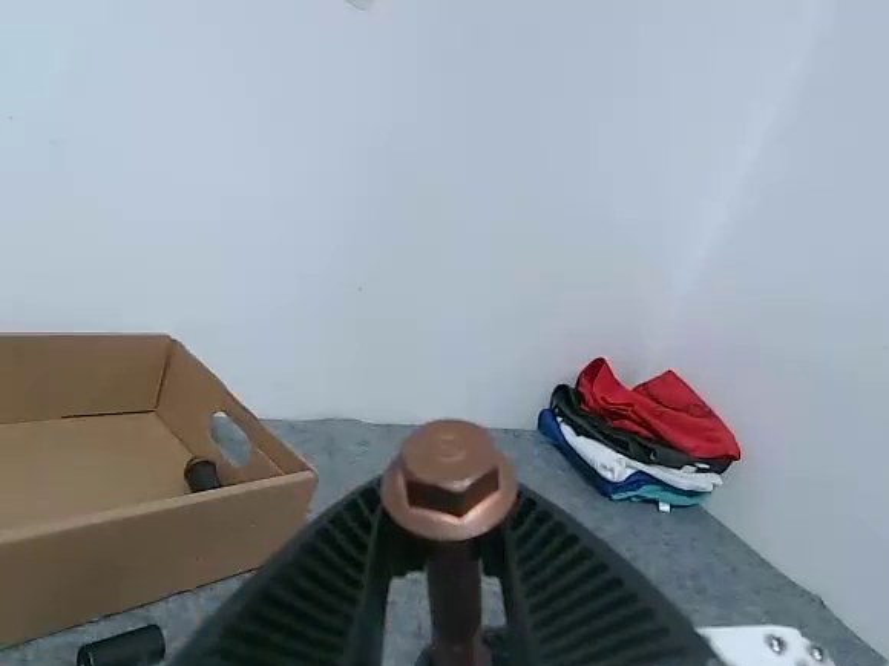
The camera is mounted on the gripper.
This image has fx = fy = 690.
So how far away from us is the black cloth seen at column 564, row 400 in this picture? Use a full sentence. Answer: Seen from the camera, the black cloth seen at column 564, row 400 lies at a depth of 77.6 cm.
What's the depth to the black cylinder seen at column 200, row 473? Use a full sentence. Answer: The camera is separated from the black cylinder seen at column 200, row 473 by 45.9 cm.
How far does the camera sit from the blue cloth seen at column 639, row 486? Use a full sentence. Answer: In this image, the depth of the blue cloth seen at column 639, row 486 is roughly 71.9 cm.
